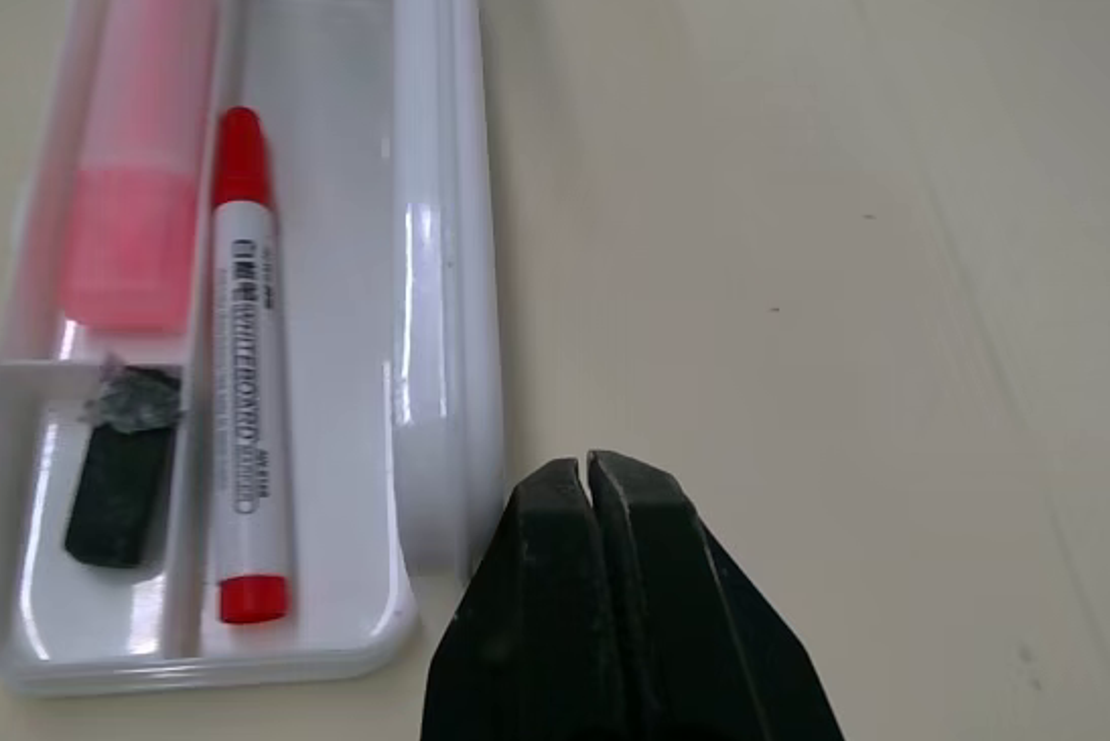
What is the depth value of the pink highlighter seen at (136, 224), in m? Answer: 0.179 meters
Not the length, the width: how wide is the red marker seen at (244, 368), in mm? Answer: 14 millimeters
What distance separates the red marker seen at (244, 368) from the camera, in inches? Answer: 6.8 inches
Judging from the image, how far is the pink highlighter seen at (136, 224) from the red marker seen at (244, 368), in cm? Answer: 4.3 centimeters
